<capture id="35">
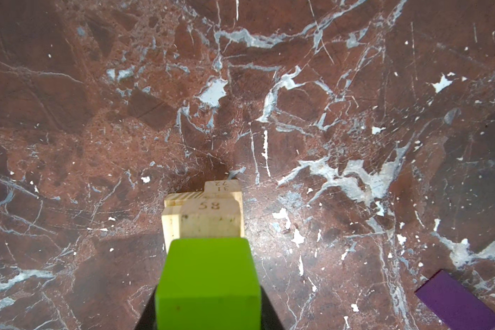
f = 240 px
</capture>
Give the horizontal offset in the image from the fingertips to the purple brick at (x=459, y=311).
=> right: 190 mm
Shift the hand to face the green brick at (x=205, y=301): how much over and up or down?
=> left: 3 mm, then up: 26 mm
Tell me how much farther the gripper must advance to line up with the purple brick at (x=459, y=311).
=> 53 mm
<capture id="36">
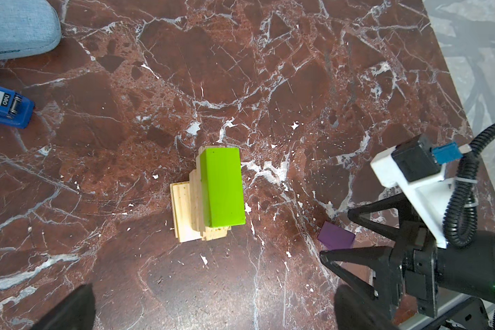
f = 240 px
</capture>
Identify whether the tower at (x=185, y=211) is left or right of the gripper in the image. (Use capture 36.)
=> left
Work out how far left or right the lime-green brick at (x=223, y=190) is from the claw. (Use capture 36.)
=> right: 8 mm
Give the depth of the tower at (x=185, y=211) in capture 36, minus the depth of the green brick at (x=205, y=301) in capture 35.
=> 203 mm
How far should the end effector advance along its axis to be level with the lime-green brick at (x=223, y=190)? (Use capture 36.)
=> 104 mm
